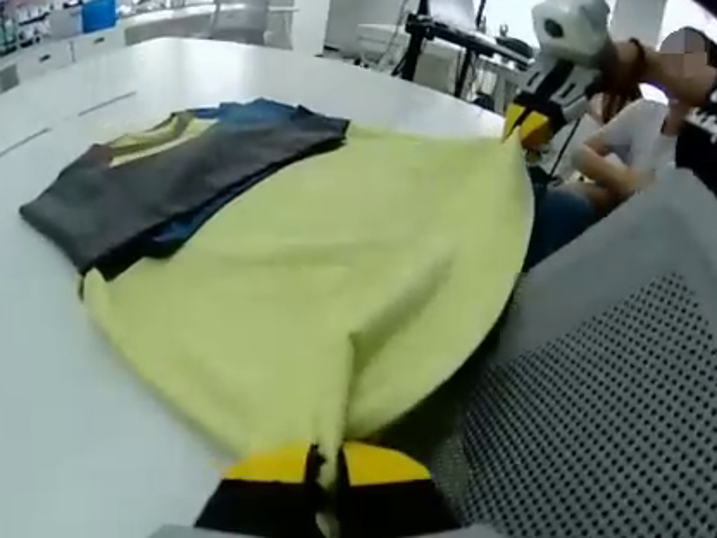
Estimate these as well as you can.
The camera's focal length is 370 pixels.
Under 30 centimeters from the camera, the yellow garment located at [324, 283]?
yep

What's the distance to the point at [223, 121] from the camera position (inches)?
13.7 inches

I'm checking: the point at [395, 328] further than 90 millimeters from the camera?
yep

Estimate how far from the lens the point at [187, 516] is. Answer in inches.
4.4 inches

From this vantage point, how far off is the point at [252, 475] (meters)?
0.087 meters

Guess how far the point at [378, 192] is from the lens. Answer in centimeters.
28.2 centimeters

